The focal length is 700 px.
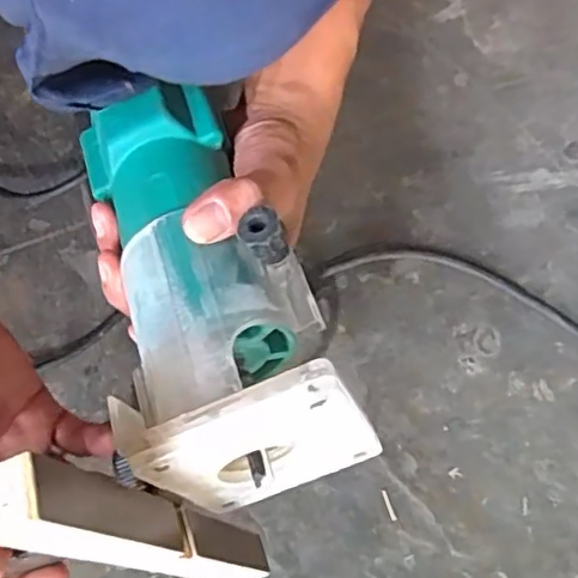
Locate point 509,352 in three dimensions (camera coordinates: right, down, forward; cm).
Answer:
(15.8, 4.7, 54.0)

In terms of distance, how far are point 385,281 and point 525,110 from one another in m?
0.19

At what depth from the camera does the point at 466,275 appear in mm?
549

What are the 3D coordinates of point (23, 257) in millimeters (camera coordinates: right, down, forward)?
(-207, -24, 519)

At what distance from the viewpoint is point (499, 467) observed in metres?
0.52

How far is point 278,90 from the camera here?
36.9cm

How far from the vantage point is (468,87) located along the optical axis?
1.956 feet

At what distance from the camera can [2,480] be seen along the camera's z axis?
0.625 ft

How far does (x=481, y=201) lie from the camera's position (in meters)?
0.57

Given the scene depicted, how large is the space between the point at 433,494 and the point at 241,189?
0.30m

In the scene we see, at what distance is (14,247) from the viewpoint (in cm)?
52.1

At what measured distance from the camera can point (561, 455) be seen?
0.52 meters

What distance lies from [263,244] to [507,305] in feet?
1.05

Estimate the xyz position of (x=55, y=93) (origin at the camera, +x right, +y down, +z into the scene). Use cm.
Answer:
(-9.8, -8.1, 28.3)

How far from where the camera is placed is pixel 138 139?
328 millimetres

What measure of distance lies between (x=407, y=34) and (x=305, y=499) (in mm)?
386
